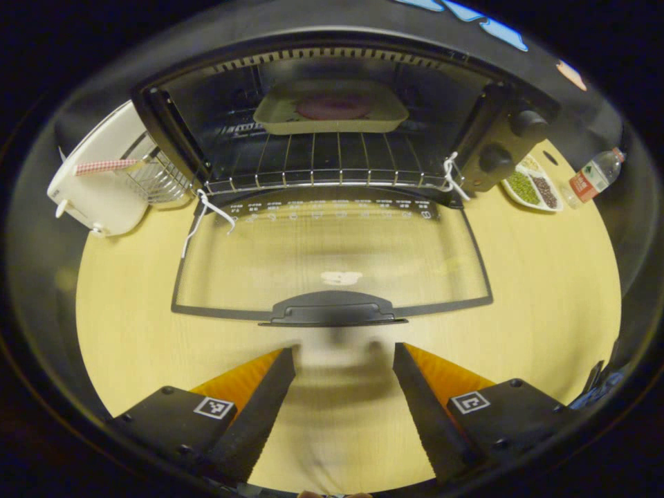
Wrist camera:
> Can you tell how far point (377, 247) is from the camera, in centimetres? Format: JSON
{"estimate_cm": 20.9}
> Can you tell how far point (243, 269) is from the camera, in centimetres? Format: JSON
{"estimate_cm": 20.3}
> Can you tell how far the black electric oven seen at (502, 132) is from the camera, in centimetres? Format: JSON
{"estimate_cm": 12.5}
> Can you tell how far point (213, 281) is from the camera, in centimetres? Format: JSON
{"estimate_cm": 19.8}
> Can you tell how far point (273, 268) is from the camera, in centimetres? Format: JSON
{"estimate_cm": 20.3}
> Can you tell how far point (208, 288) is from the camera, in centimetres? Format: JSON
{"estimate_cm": 19.5}
